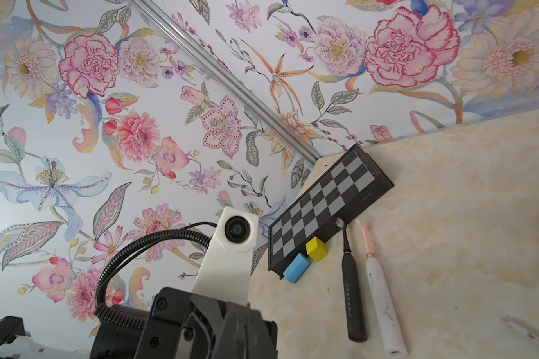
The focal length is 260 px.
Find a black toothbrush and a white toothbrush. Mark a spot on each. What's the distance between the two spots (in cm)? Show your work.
Black toothbrush: pixel (354, 307), depth: about 39.0 cm
White toothbrush: pixel (393, 343), depth: about 31.8 cm
Offset in the image plane: about 1.9 cm
Depth offset = 39.0 - 31.8 = 7.2 cm
Distance = sqrt(offset in the image plane^2 + depth offset^2) = sqrt(1.9^2 + 7.2^2) = 7.4 cm
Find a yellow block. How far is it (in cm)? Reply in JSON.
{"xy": [315, 245], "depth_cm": 53.2}
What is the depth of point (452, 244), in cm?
34.4
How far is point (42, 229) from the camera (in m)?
0.66
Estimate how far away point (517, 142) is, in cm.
35.2
